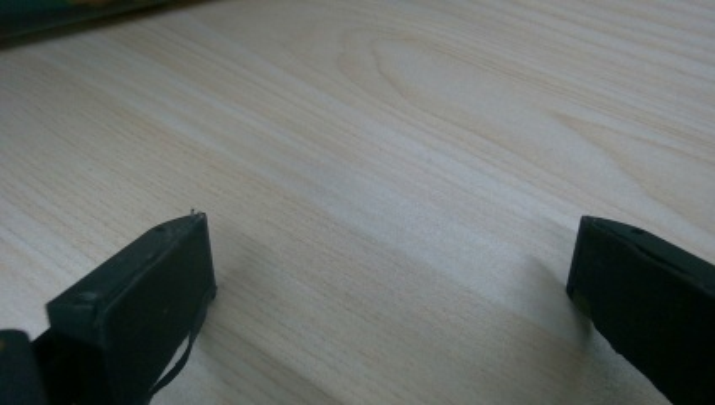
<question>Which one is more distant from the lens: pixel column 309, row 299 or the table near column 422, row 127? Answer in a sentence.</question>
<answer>Checking pixel column 309, row 299 against the table near column 422, row 127, the farther from the camera turns out to be the table near column 422, row 127.</answer>
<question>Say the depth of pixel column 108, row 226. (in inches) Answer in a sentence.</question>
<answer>In this image, the depth of pixel column 108, row 226 is roughly 4.2 in.</answer>
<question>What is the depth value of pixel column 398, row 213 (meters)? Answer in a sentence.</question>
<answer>The estimated depth of pixel column 398, row 213 from the camera is 0.107 m.</answer>
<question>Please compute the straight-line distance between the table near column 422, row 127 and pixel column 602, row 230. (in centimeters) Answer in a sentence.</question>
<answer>The 3D distance between the table near column 422, row 127 and pixel column 602, row 230 comes to 6.4 cm.</answer>
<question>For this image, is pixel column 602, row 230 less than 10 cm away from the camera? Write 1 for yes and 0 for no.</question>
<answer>1</answer>
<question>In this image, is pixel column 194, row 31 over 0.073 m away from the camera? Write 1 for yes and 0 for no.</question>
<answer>1</answer>
